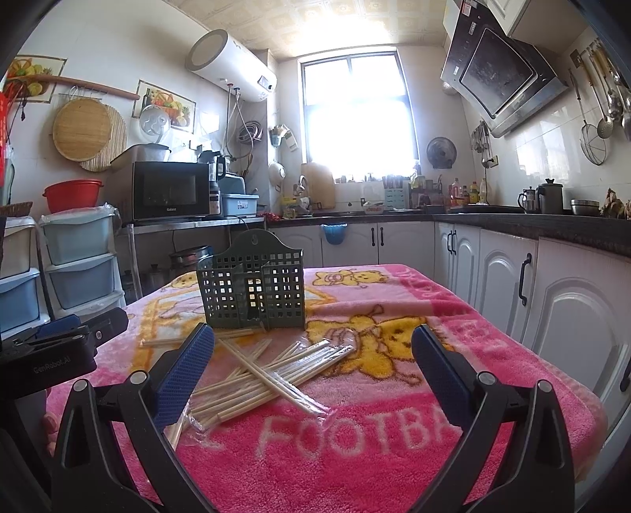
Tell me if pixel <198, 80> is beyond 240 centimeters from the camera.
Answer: No
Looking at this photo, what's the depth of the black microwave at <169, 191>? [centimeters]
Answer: 91.0
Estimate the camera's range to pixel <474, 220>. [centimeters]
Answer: 73.7
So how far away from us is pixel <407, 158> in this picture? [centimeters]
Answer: 206.9
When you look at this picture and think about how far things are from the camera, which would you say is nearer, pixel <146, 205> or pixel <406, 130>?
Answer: pixel <146, 205>
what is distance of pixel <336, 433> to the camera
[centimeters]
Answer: 16.4
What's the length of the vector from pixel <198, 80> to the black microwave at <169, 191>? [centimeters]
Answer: 129.0
